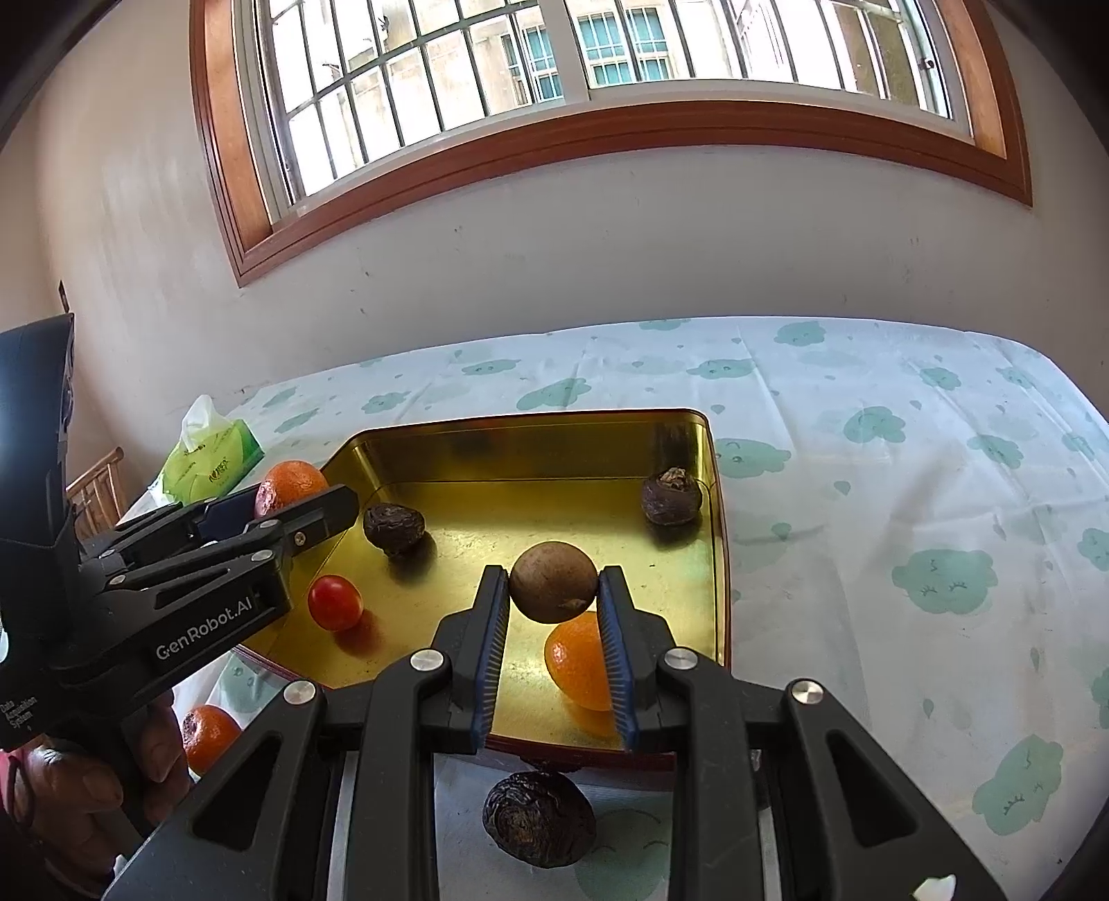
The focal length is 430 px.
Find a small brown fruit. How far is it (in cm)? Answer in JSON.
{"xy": [552, 583], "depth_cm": 11.3}
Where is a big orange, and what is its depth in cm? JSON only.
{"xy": [294, 479], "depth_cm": 15.9}
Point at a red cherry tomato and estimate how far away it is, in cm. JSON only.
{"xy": [333, 599], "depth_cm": 19.4}
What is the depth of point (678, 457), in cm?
23.8
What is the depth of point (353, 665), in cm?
18.6
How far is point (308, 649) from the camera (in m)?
0.198
